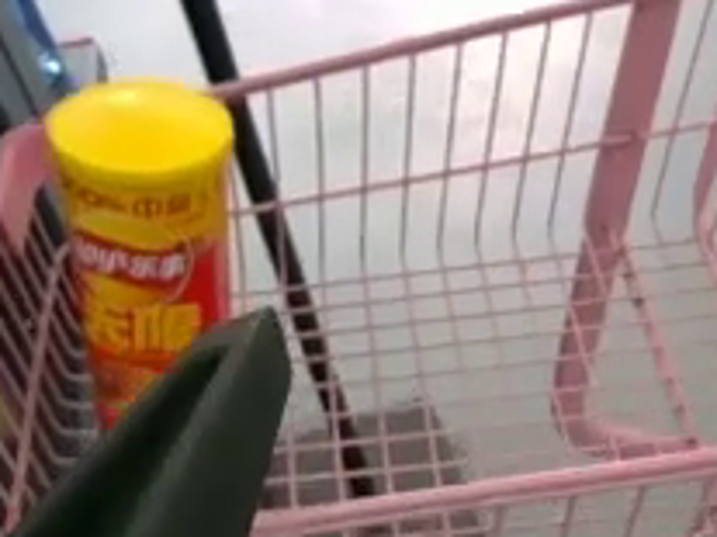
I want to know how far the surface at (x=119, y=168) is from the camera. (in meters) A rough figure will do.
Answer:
Approximately 0.48 meters.
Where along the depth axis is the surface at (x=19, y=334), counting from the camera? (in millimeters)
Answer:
Approximately 628 millimeters.
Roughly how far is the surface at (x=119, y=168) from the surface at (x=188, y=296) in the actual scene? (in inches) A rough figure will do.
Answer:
Approximately 3 inches.
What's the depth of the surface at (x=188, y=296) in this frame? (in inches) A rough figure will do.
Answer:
Approximately 20 inches.
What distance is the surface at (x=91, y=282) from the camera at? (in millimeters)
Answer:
Approximately 518 millimeters.
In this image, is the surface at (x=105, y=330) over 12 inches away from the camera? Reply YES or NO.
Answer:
YES.
